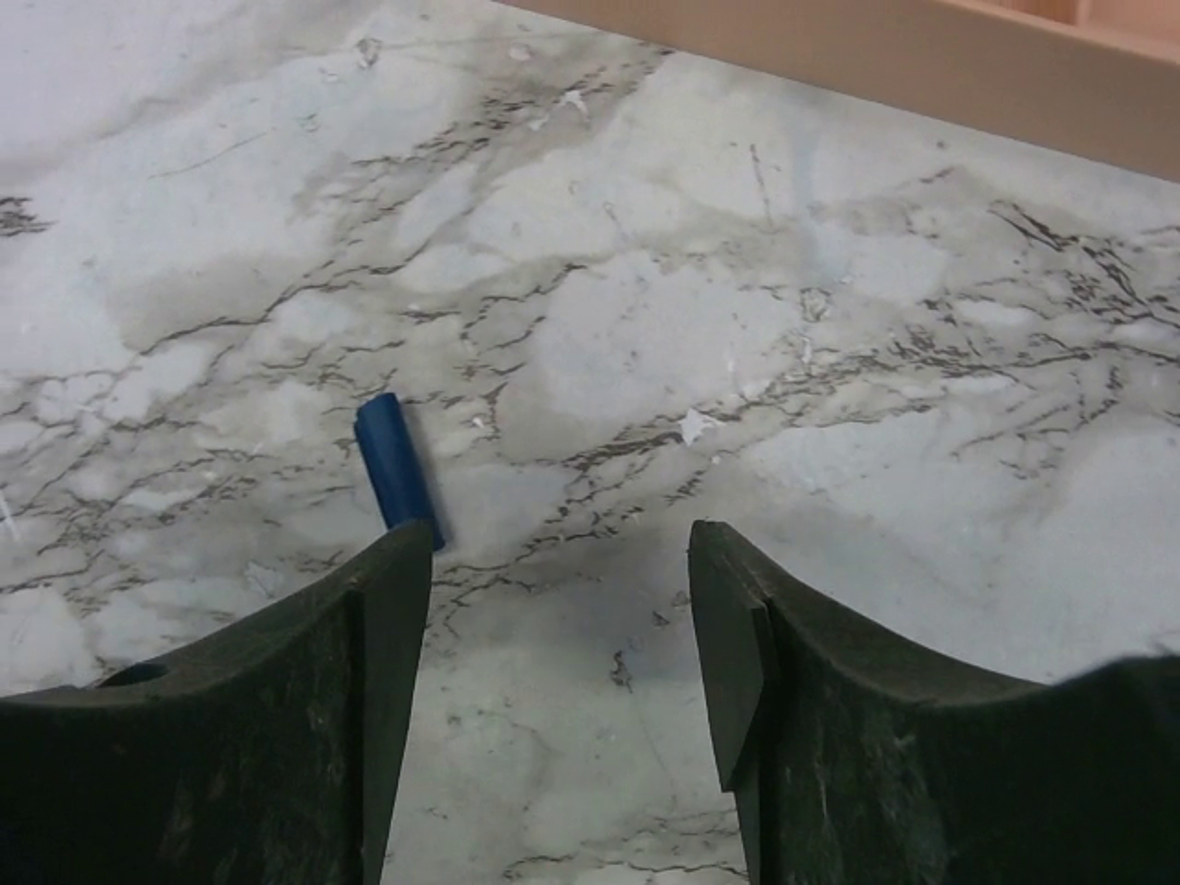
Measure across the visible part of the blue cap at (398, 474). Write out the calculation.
True size ≈ 1.4 cm
Edge pixels: (371, 484), (425, 466)
Size in pixels = √((425 − 371)² + (484 − 466)²) = 57 px
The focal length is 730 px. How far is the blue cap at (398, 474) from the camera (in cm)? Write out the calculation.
Depth = focal length × true size ÷ size in pixels = 730 × 1.4 ÷ 57 = 17.9 cm
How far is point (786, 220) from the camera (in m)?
0.185
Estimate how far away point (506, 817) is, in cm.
18.9
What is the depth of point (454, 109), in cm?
19.2
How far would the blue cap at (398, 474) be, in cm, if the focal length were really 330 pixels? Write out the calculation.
Depth = focal length × true size ÷ size in pixels = 330 × 1.4 ÷ 57 = 8.1 cm
